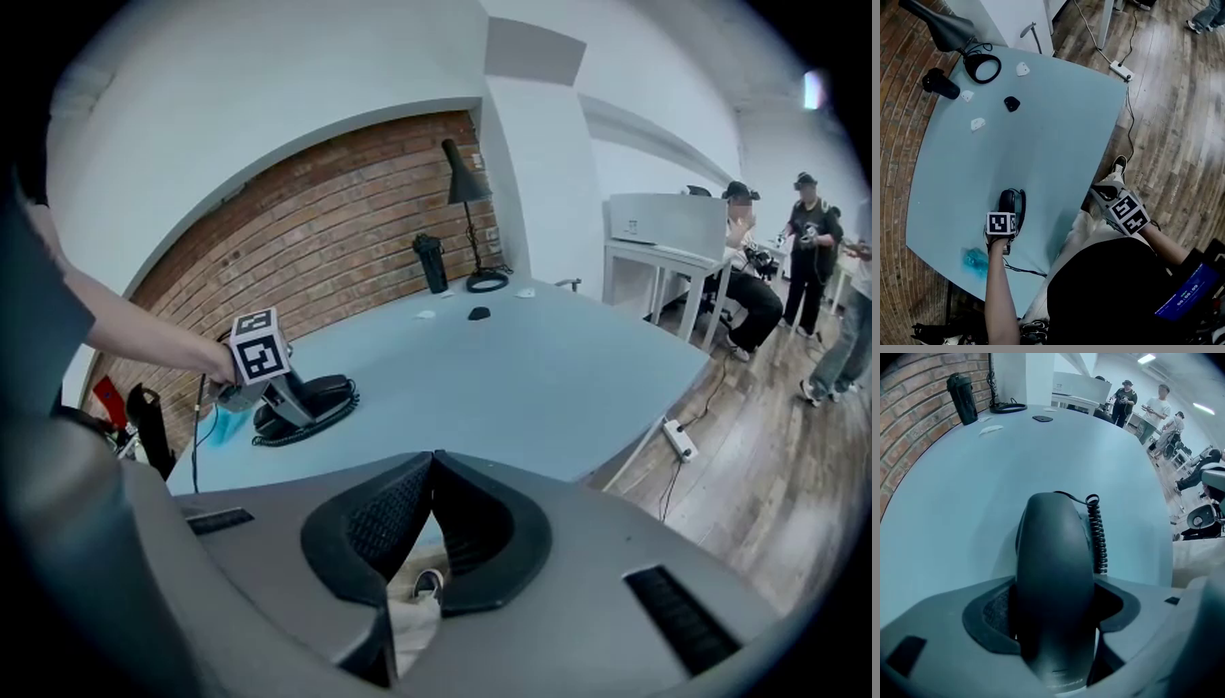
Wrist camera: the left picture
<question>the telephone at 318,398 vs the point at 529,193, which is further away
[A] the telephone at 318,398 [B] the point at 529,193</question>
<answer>B</answer>
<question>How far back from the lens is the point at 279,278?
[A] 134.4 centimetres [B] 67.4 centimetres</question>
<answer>B</answer>
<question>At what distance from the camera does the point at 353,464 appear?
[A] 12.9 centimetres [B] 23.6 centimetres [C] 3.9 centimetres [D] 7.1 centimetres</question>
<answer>B</answer>
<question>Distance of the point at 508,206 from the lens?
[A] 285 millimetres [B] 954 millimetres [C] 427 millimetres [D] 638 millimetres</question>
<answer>D</answer>
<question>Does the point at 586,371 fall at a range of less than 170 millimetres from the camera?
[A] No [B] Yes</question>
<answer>A</answer>
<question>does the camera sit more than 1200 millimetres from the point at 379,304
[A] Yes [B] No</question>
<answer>B</answer>
